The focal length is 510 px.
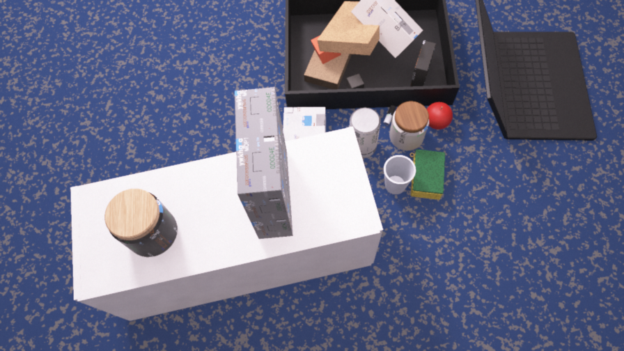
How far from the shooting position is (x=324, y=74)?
1.237 metres

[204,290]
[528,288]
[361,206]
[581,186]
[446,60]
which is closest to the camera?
[361,206]

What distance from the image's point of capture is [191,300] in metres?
1.007

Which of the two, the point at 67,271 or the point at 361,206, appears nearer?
the point at 361,206

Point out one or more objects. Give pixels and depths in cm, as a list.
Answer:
- box [423, 63]: 117.9 cm
- sponge [428, 174]: 111.0 cm

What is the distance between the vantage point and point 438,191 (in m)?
1.094

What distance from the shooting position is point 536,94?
1.212 metres

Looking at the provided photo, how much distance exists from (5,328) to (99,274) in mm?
375

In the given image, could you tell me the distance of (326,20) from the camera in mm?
1340

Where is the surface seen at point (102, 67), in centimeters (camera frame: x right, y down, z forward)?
(-54.2, -27.9, 131.2)

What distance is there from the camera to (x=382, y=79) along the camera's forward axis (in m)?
1.259

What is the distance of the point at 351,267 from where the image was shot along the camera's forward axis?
1.049 metres

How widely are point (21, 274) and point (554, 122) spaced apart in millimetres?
1245

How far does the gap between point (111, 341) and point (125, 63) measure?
69.3 centimetres

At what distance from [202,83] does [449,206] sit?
2.209 feet

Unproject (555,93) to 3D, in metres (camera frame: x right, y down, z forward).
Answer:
(0.582, -0.196, 1.211)

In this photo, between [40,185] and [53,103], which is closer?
[40,185]

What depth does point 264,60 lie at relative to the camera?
51.17 inches
